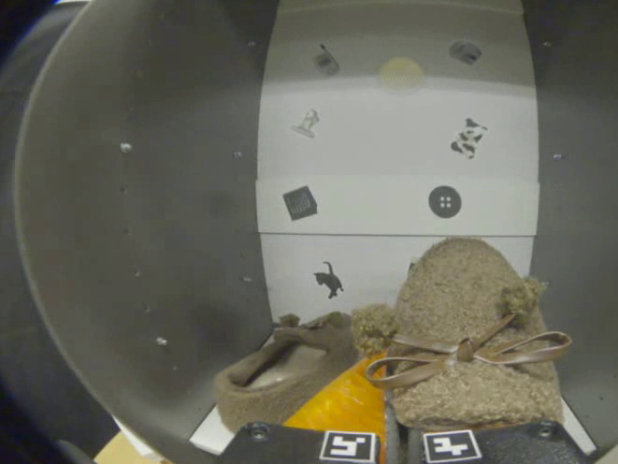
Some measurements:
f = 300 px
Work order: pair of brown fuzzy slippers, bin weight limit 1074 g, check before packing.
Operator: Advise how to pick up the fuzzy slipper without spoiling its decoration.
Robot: Grip the sides gently, avoiding the bow
Operator: Checking: how far is the point at pixel (164, 199) from the spot at pixel (299, 221)? Tell me briefly.
Robot: Estimated: 171 mm.
Operator: Estimate depth: the point at pixel (164, 199). Tell me briefly.
Robot: Around 227 mm.
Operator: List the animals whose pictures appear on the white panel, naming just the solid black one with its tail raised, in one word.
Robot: Cat
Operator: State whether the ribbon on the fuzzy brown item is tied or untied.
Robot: Tied in a bow
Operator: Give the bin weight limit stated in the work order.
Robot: 1074 g
